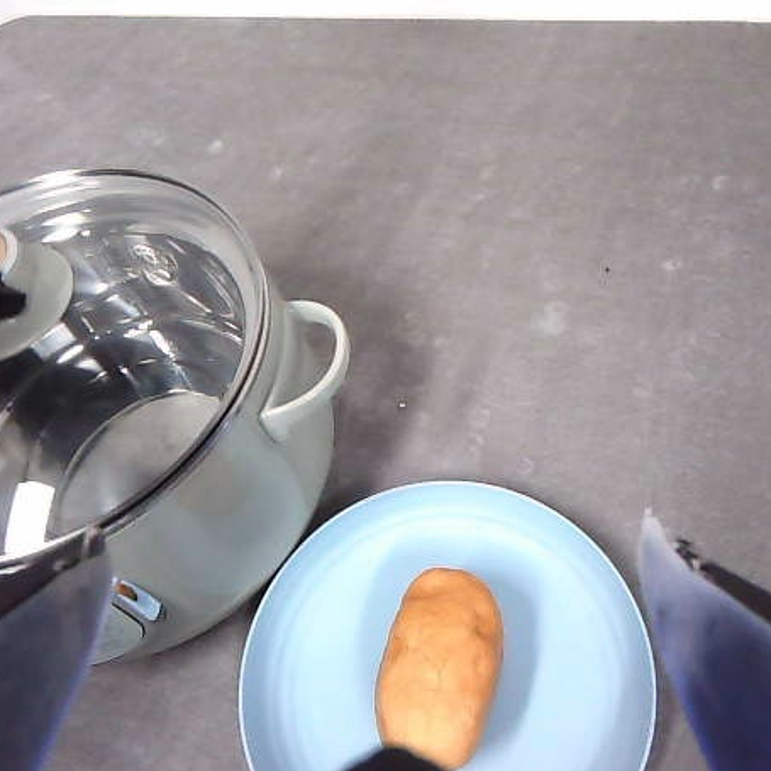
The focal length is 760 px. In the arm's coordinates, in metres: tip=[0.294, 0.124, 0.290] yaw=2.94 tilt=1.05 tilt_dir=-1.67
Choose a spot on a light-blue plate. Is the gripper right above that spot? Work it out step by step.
Light-blue plate: at (571, 678)
Going straight down, the gripper lands: below the picture
Offset right in the picture ≈ 0.049 m
Offset up in the picture ≈ 0.066 m
Picture right, in the arm's axes = (cos(yaw), sin(yaw)) = (cos(2.94), sin(2.94)) = (-0.980, 0.200)
Picture up, in the arm's axes = (-sin(yaw), cos(yaw)) = (-0.200, -0.980)
Move = offset right · picture right + offset up · picture up = 0.049 · (-0.980, 0.200) + 0.066 · (-0.200, -0.980) = (-0.061, -0.055) m
Target = tip + move = (0.294, 0.124) + (-0.061, -0.055) = (0.233, 0.069) m
Length of the move = √((-0.061)² + (-0.055)²) = 0.082 m
Lined up (within 0.02 m)? 0.082 ≥ 0.02, so no
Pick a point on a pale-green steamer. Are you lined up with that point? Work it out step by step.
Pale-green steamer: at (232, 492)
Going straight down, the gripper lands: below the picture
Offset right in the picture ≈ -0.101 m
Offset up in the picture ≈ 0.129 m
Picture right, in the arm's axes = (cos(yaw), sin(yaw)) = (cos(2.94), sin(2.94)) = (-0.980, 0.200)
Picture up, in the arm's axes = (-sin(yaw), cos(yaw)) = (-0.200, -0.980)
Move = offset right · picture right + offset up · picture up = -0.101 · (-0.980, 0.200) + 0.129 · (-0.200, -0.980) = (0.073, -0.147) m
Target = tip + move = (0.294, 0.124) + (0.073, -0.147) = (0.367, -0.023) m
Length of the move = √(0.073² + (-0.147)²) = 0.164 m
Lined up (within 0.02 m)? 0.164 ≥ 0.02, so no
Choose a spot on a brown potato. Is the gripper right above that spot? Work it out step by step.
Brown potato: at (439, 665)
Going straight down, the gripper lands: below the picture
Offset right in the picture ≈ -0.011 m
Offset up in the picture ≈ 0.057 m
Picture right, in the arm's axes = (cos(yaw), sin(yaw)) = (cos(2.94), sin(2.94)) = (-0.980, 0.200)
Picture up, in the arm's axes = (-sin(yaw), cos(yaw)) = (-0.200, -0.980)
Move = offset right · picture right + offset up · picture up = -0.011 · (-0.980, 0.200) + 0.057 · (-0.200, -0.980) = (-0.001, -0.058) m
Target = tip + move = (0.294, 0.124) + (-0.001, -0.058) = (0.293, 0.066) m
Length of the move = √((-0.001)² + (-0.058)²) = 0.058 m
Lined up (within 0.02 m)? 0.058 ≥ 0.02, so no
